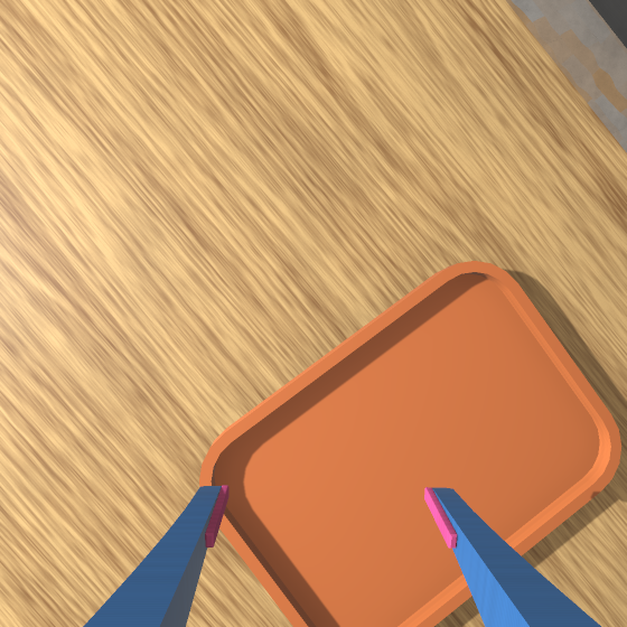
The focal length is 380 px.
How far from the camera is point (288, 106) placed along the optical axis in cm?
22.7

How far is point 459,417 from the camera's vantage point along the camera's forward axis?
22.8 cm

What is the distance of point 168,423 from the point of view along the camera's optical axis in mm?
221

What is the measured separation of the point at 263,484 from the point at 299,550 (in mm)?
44

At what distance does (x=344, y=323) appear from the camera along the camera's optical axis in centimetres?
22.8

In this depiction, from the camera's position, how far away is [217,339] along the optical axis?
22.3 cm

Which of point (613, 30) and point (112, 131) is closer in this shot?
point (112, 131)

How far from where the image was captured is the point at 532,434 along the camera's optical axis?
0.231 m

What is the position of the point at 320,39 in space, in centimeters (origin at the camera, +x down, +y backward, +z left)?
(-16.6, -22.9, -0.4)

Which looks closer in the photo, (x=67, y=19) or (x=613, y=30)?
(x=67, y=19)

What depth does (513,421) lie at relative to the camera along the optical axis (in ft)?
0.754

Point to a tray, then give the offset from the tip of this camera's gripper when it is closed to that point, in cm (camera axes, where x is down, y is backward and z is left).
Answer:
(401, 432), offset (1.1, -9.7, -4.8)

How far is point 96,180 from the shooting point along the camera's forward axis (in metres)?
0.220

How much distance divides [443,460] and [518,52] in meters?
0.258

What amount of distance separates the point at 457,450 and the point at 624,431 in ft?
0.359

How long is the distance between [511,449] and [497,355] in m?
0.058

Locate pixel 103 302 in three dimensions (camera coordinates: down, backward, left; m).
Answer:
(-0.006, -0.219, 0.122)
